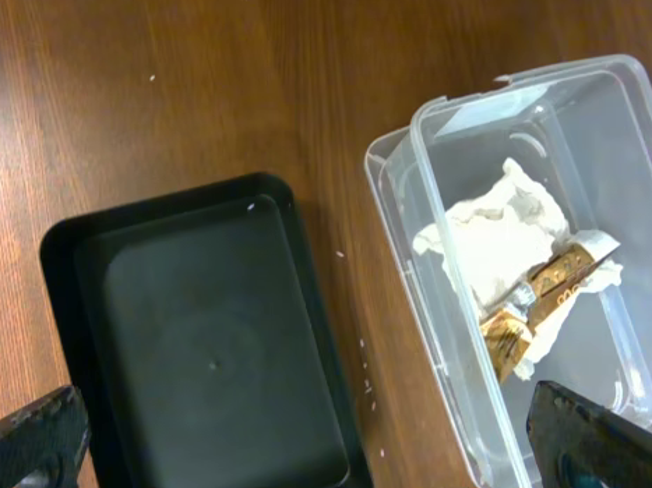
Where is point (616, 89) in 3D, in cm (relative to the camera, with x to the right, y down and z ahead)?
(22.2, -11.8, 35.2)

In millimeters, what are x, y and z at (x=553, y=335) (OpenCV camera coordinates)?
(198, 80, 398)

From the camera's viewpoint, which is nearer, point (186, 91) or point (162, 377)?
point (162, 377)

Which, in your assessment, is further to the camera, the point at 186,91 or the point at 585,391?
the point at 585,391

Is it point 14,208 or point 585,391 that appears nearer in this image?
point 14,208

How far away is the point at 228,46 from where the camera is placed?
1.285 ft

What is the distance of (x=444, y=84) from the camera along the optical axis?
0.424m

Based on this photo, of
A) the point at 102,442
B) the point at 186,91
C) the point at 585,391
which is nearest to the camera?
the point at 102,442

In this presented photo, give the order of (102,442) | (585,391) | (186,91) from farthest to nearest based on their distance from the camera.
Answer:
(585,391)
(186,91)
(102,442)

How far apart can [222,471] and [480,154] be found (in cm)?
35.2

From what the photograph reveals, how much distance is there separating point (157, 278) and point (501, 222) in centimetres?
28.5

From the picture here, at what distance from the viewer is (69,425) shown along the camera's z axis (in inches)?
3.39

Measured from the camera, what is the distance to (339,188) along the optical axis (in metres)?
0.396

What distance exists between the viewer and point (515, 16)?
44.4cm

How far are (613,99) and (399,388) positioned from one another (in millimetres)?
288

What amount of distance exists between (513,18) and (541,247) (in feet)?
0.759

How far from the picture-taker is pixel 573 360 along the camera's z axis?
415 millimetres

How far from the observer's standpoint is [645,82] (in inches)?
13.13

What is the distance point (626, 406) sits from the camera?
420mm

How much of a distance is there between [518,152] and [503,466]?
0.281m

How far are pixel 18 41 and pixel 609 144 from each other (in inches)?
19.33

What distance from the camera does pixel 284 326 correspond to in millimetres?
374

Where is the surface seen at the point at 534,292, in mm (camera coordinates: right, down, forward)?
(172, 40, 380)
